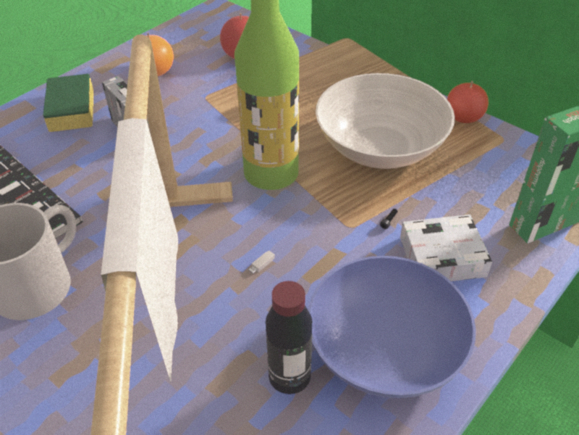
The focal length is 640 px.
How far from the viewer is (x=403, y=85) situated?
0.947 meters

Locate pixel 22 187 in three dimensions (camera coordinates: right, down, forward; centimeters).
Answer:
(-35.5, -4.0, 85.6)

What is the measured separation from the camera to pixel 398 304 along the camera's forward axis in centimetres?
72.3

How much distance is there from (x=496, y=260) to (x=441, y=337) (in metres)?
0.146

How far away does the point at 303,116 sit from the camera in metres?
0.978

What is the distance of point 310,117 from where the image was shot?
0.975m

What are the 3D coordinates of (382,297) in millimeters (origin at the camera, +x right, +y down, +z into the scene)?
(105, 90, 726)

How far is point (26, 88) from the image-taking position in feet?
7.766

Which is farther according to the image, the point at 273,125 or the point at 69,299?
the point at 273,125

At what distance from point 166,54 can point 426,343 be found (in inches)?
24.32

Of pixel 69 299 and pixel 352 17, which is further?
pixel 352 17

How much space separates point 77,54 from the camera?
2527mm

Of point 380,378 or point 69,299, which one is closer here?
point 380,378

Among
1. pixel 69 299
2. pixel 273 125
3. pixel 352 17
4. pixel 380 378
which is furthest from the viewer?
pixel 352 17

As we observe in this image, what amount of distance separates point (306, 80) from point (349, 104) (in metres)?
0.124

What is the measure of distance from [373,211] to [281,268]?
15.2 centimetres

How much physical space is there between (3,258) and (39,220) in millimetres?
77

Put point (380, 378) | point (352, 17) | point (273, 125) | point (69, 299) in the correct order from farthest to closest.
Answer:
1. point (352, 17)
2. point (273, 125)
3. point (69, 299)
4. point (380, 378)

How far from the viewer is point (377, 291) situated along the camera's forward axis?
0.727 meters

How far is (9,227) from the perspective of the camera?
73.4 cm

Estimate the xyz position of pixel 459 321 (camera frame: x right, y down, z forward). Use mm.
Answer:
(180, 109, 679)

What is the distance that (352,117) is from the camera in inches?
37.45

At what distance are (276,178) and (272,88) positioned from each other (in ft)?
0.467
